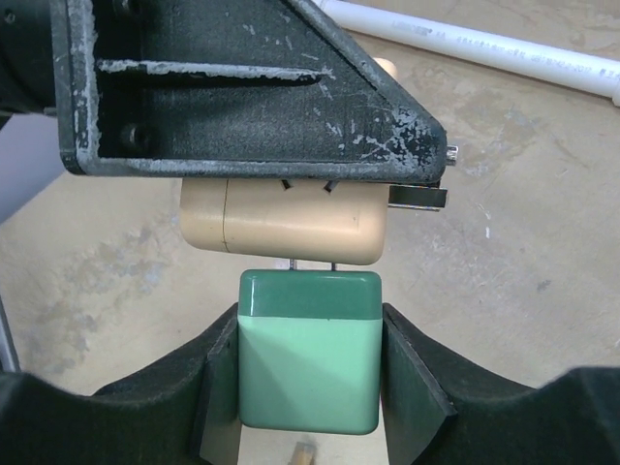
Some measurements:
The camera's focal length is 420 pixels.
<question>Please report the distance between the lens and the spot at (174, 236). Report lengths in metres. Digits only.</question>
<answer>0.41</answer>
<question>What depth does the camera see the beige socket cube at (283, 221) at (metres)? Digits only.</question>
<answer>0.10</answer>
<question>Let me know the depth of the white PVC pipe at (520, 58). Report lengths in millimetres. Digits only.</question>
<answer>344</answer>
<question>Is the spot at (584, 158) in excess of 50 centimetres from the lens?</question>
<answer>No</answer>
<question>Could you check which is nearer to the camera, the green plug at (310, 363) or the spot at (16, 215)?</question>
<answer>green plug at (310, 363)</answer>
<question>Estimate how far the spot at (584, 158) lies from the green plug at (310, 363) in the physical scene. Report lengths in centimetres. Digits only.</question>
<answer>30</answer>
